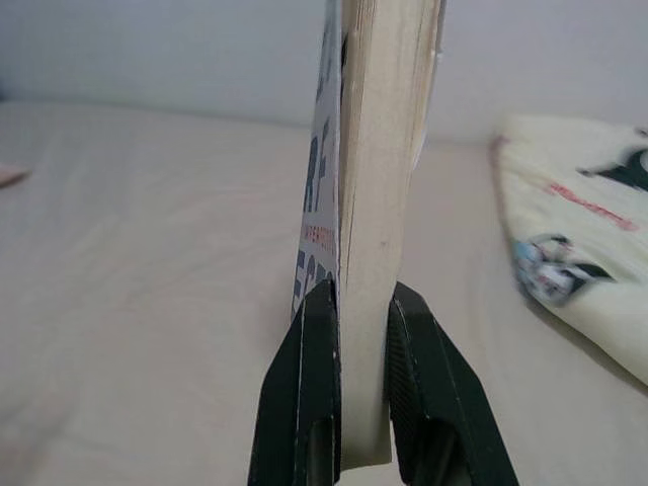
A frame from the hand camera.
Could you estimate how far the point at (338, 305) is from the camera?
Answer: 8.6 centimeters
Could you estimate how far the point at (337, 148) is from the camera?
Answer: 9.1 centimeters
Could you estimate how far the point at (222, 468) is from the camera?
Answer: 39.4 centimeters
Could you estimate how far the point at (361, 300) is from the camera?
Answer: 8.5 centimeters
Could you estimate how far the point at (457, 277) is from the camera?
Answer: 58.7 centimeters
